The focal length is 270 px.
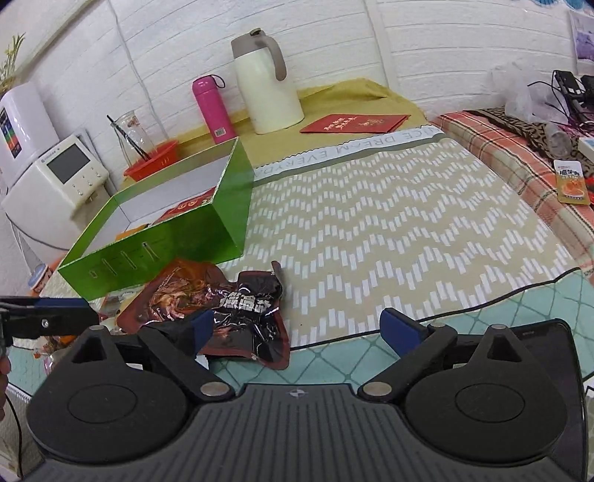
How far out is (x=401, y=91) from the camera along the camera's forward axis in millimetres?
651

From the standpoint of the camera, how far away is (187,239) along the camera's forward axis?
26.1 cm

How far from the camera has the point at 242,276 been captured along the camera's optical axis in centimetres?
23.9

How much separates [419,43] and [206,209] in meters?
0.725

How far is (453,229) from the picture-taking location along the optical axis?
0.215 metres

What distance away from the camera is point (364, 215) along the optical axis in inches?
10.61

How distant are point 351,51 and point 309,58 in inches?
4.42

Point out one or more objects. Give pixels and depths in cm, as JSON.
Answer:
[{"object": "red envelope", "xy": [353, 124], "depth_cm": 49.1}, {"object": "dark red meat packet", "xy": [223, 308], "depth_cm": 20.2}, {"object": "beige zigzag-patterned tablecloth", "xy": [390, 223], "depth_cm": 24.9}]

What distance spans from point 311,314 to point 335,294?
2.4 cm

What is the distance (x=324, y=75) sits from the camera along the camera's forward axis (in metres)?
0.640

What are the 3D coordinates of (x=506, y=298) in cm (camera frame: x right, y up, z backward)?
(14.4, -3.9, -14.9)

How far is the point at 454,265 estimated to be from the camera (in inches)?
7.38

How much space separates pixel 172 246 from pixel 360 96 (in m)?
0.604

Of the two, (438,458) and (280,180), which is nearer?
(438,458)

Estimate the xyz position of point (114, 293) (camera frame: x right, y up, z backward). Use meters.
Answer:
(-0.235, -0.067, -0.295)

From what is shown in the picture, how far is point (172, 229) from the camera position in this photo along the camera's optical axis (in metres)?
0.251

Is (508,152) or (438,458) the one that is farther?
(508,152)

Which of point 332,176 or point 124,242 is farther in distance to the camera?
point 332,176
